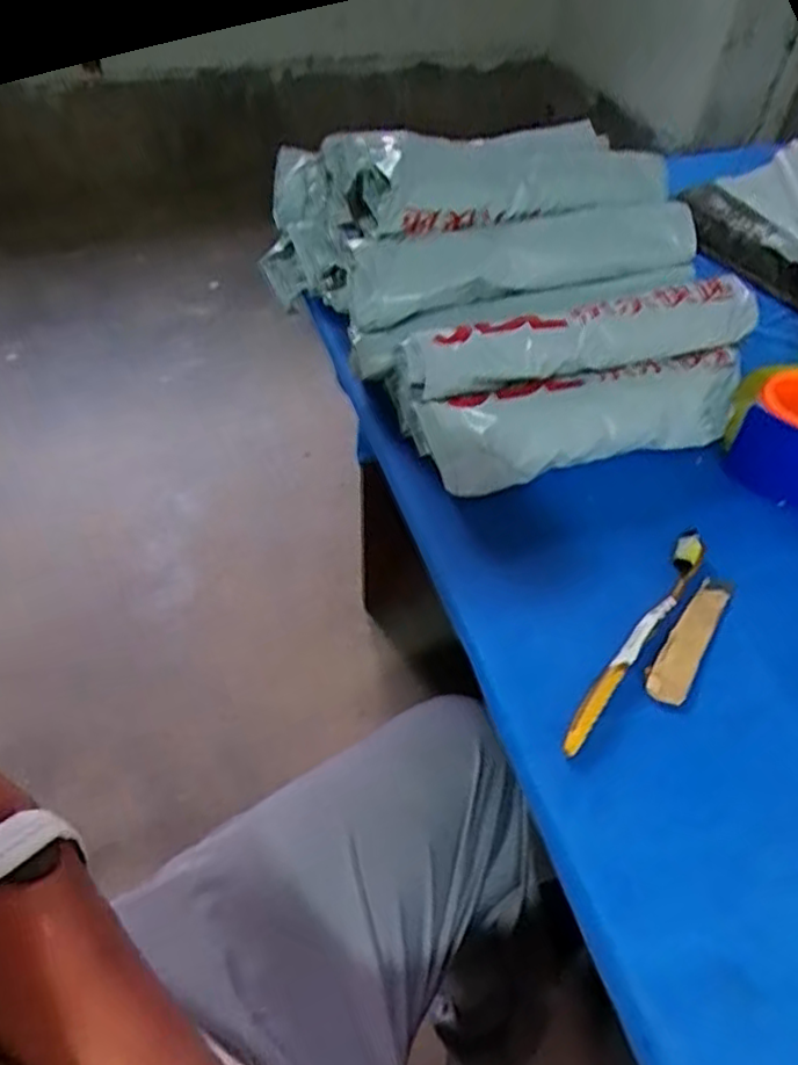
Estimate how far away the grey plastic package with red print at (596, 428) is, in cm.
57.1
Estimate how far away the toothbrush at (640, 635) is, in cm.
46.7
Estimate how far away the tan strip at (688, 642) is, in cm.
47.5
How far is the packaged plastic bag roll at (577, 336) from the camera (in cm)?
56.9
